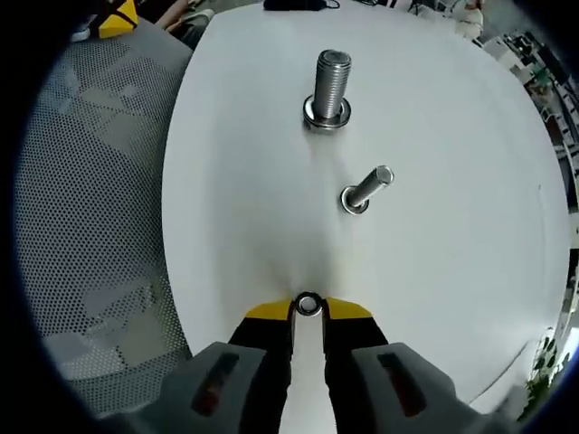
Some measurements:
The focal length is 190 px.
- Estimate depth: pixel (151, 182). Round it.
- It's about 15 centimeters away.
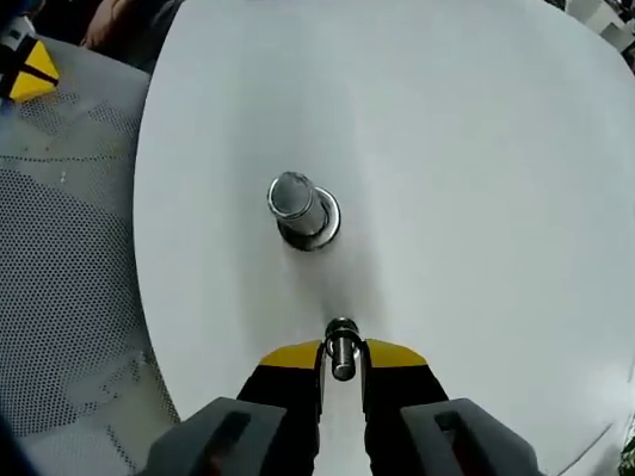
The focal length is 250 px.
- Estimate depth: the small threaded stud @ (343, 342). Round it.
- It's about 12 centimeters away.
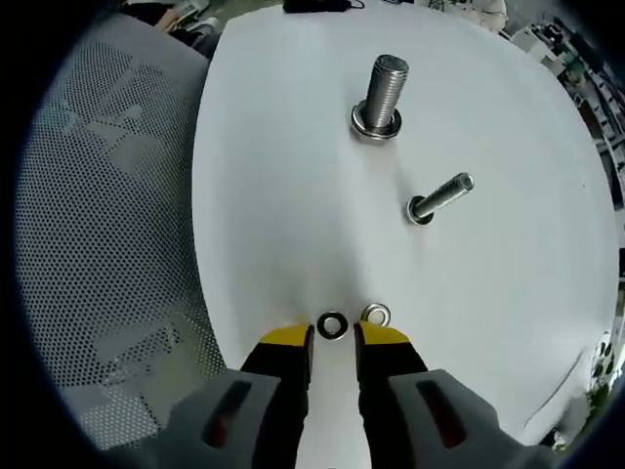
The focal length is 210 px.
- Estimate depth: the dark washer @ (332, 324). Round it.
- It's about 12 centimeters away.
